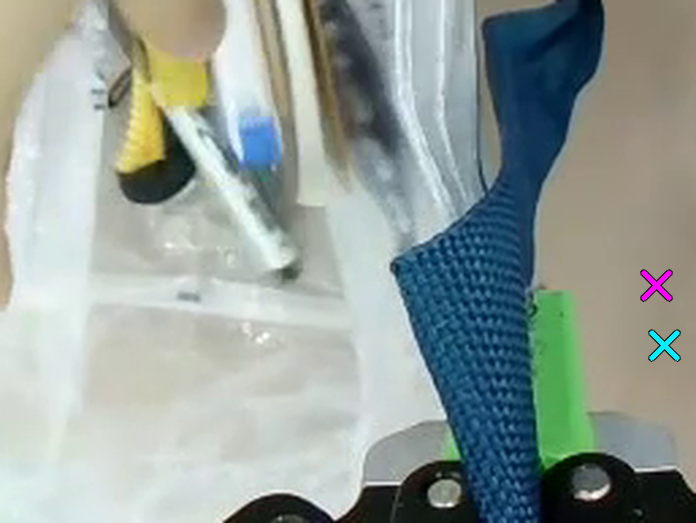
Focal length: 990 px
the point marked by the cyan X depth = 357 mm.
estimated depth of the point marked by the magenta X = 351 mm.
